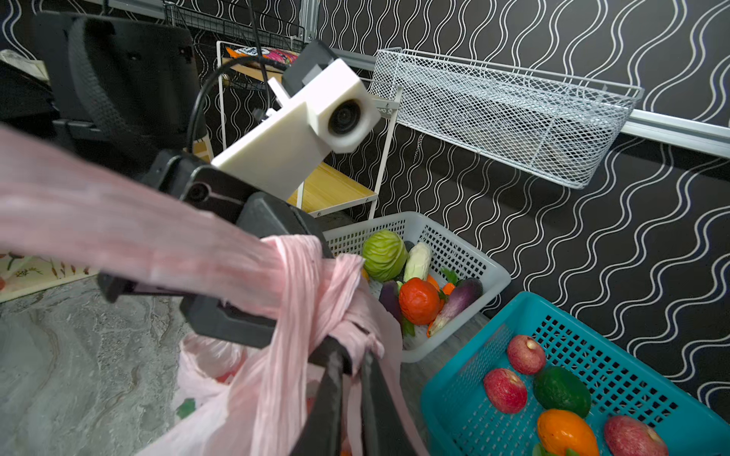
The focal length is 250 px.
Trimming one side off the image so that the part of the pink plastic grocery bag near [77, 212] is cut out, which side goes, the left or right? Left.
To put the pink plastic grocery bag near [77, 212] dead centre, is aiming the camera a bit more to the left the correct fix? Yes.
